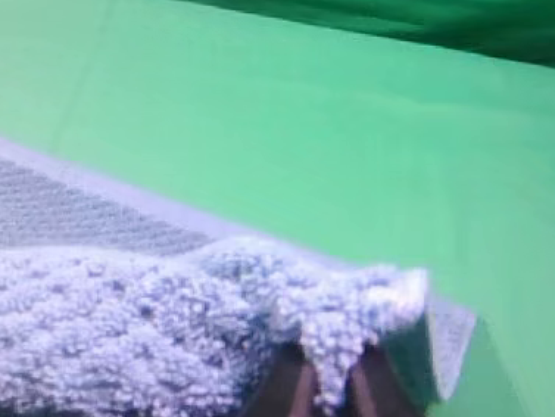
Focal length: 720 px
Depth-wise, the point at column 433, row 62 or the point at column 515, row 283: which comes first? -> point at column 515, row 283
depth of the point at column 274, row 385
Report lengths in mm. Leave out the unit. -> 101
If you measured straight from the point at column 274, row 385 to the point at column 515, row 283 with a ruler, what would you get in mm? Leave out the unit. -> 351
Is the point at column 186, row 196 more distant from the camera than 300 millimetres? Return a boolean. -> True
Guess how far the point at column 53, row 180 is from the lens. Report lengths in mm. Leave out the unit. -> 461
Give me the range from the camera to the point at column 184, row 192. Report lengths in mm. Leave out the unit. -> 458
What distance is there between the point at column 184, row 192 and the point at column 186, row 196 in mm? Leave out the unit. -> 3
